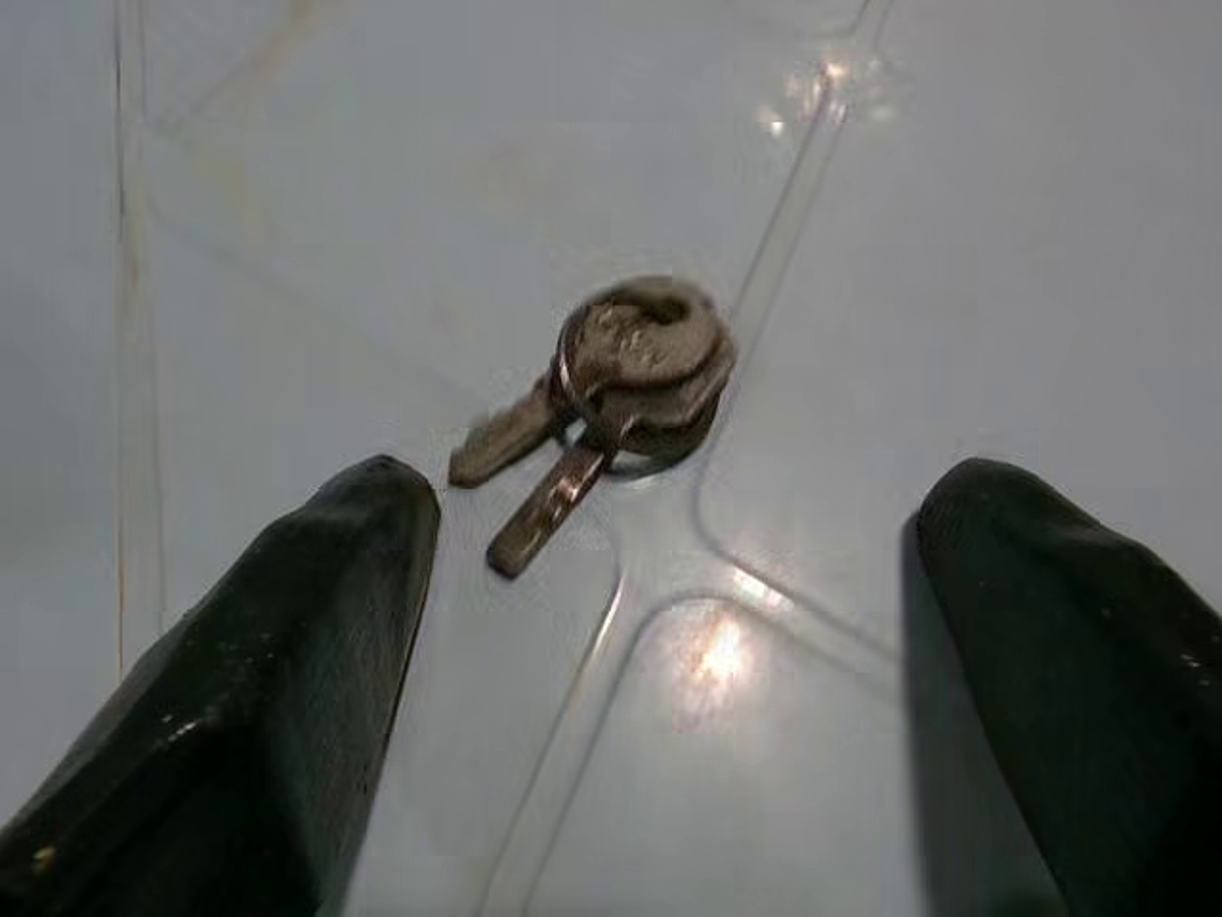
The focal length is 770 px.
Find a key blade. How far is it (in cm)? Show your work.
Location: (583, 463)
Endpoints: (495, 570), (596, 448)
Size in the image = sqrt((596 - 495)**2 + (570 - 448)**2) = 158 px
Real size ~ 2.2 cm
Distance = focal length * real size / size in the image = 770 * 2.2 / 158 = 10.7 cm
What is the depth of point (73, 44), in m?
0.151
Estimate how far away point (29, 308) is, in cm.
12.1
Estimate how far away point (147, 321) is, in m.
0.120
